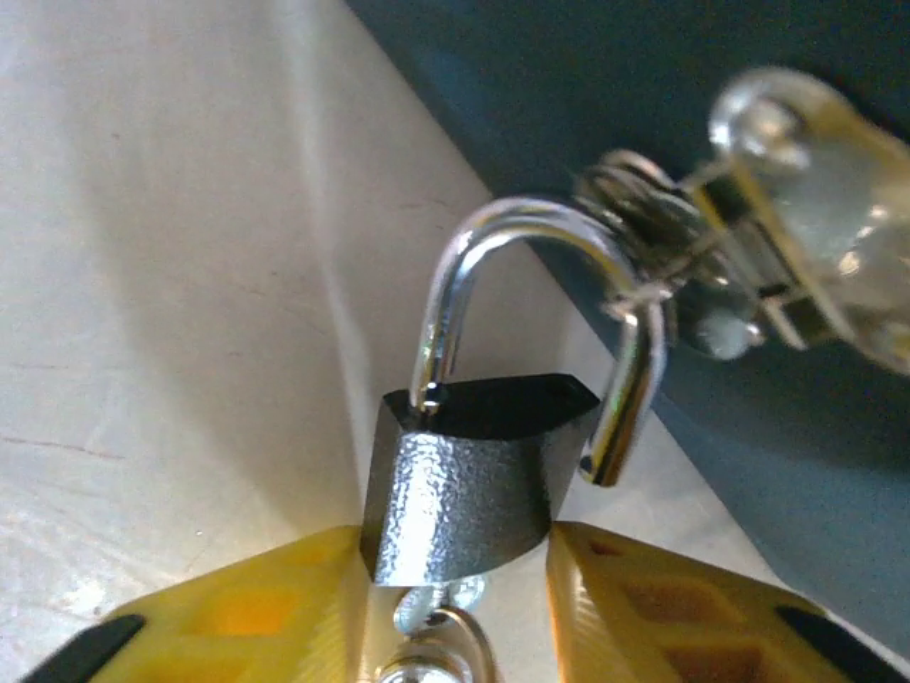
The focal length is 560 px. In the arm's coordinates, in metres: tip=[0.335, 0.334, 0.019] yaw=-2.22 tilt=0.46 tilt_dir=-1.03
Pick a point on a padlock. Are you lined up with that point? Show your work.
Padlock: pixel (458, 483)
Going straight down, the gripper lands at: (457, 554)
Gap right in the image ≈ -0.003 m
Gap up in the image ≈ 0.018 m
Image right, in the arm's axes = (cos(yaw), sin(yaw)) = (cos(-2.22), sin(-2.22)) = (-0.605, -0.797)
Image up, in the arm's axes = (-sin(yaw), cos(yaw)) = (0.797, -0.605)
Move = gap right * image right + gap up * image up = -0.003 * (-0.605, -0.797) + 0.018 * (0.797, -0.605) = (0.016, -0.008) m
New position = tip + move = (0.335, 0.334) + (0.016, -0.008) = (0.351, 0.326) m
Length of the move = sqrt(0.016^2 + (-0.008)^2) = 0.018 m
Lined up (within 0.02 m)? 0.018 < 0.02, so yes
